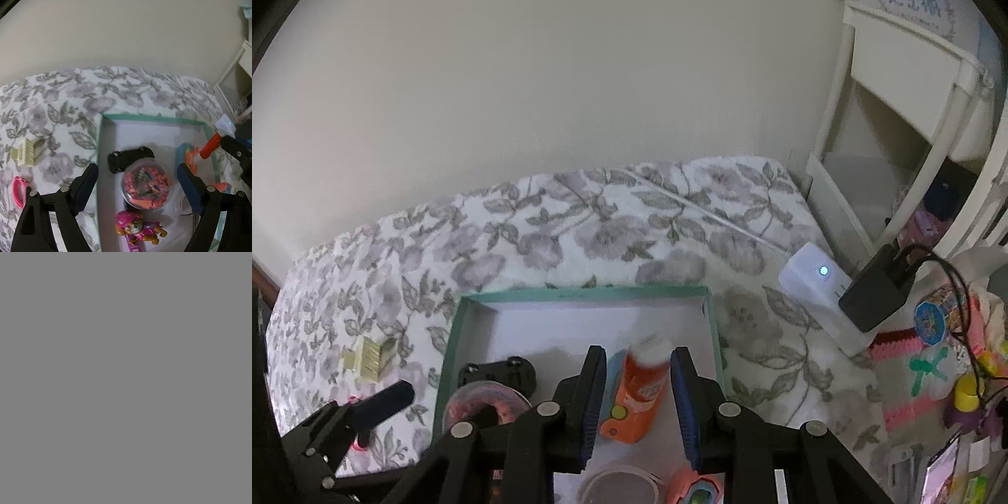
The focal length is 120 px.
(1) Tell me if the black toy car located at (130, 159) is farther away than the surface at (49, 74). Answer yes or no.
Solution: no
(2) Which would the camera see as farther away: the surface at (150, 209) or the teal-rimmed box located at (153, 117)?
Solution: teal-rimmed box located at (153, 117)
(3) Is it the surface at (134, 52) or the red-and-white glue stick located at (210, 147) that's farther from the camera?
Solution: surface at (134, 52)
